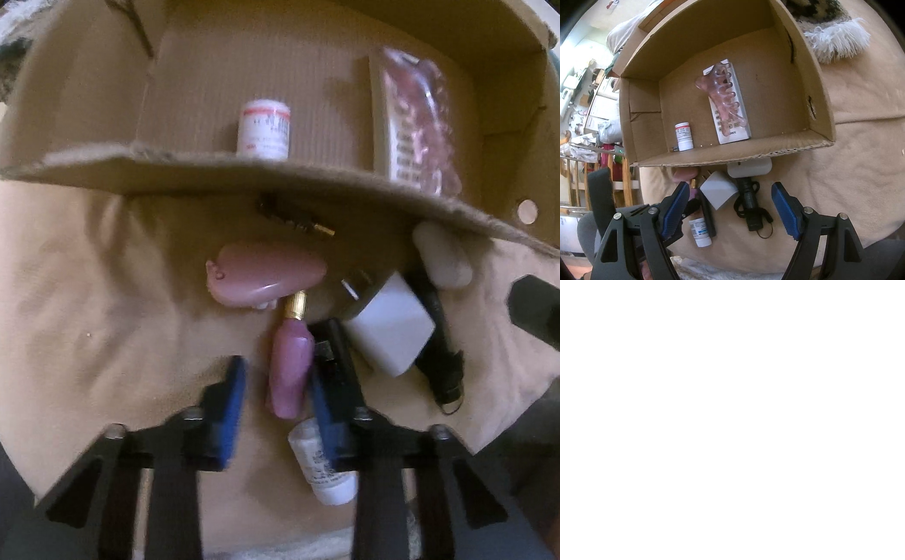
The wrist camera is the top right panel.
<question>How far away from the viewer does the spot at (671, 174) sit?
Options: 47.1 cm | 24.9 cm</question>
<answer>24.9 cm</answer>
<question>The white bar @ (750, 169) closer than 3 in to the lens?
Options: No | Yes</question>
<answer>No</answer>
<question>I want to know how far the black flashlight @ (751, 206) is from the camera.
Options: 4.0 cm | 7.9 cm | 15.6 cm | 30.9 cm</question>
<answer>15.6 cm</answer>
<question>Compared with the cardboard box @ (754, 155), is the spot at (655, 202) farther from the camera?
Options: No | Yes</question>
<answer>Yes</answer>
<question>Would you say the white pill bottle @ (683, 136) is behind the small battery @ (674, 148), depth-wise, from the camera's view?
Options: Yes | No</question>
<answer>No</answer>
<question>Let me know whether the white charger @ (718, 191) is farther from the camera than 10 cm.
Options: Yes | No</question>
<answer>Yes</answer>
